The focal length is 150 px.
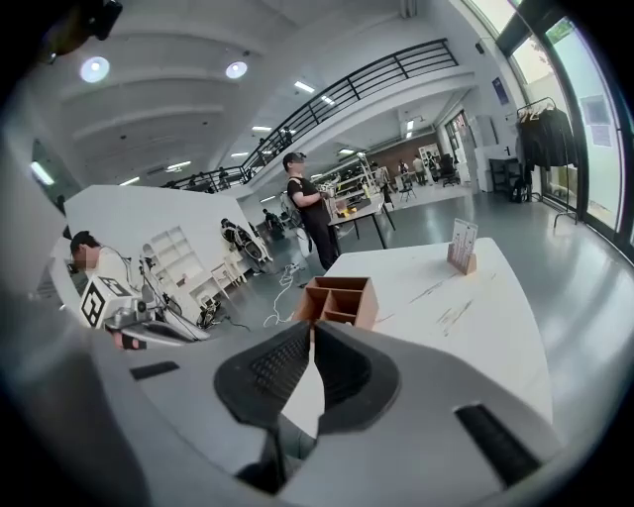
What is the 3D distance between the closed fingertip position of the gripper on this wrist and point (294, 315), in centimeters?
32.9

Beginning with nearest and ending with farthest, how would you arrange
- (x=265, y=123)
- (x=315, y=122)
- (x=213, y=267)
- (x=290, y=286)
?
(x=290, y=286) → (x=213, y=267) → (x=315, y=122) → (x=265, y=123)

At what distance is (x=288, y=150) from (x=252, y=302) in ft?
13.692

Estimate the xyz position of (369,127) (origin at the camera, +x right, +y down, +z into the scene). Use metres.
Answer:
(1.455, -3.320, 3.252)

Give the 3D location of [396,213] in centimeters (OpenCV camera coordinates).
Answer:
(199.9, -91.0, 340.3)

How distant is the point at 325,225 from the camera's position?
169.9cm

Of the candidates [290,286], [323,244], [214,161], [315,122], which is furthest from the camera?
[214,161]

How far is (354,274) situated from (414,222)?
273.2 cm

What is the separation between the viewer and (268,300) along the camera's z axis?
7.461 feet

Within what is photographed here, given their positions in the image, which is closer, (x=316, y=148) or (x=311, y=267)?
(x=311, y=267)

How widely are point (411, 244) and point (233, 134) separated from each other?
617.9cm

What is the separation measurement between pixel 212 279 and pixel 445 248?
12.878 feet

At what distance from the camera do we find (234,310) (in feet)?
7.940

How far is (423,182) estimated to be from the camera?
13.224 ft

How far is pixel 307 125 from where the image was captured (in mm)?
3489

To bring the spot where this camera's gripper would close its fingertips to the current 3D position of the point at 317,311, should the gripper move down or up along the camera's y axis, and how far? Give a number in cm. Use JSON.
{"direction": "down", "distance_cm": 14.8}

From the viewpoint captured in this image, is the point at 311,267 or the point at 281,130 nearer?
the point at 311,267

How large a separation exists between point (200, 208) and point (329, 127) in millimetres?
3835

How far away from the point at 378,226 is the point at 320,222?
646 mm

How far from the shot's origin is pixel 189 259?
9.080ft

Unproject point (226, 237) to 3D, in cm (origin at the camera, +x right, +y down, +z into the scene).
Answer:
(-225.2, -32.4, 343.6)

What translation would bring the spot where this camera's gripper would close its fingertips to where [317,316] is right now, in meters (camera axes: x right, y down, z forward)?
(0.012, 0.165, 0.361)

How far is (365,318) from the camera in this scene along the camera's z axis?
0.323m

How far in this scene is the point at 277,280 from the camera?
280.7 centimetres

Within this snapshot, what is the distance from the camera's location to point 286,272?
9.639 ft

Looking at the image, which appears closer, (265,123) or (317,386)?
(317,386)

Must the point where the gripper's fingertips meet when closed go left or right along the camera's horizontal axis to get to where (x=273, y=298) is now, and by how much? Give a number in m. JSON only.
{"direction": "left", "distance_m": 0.664}
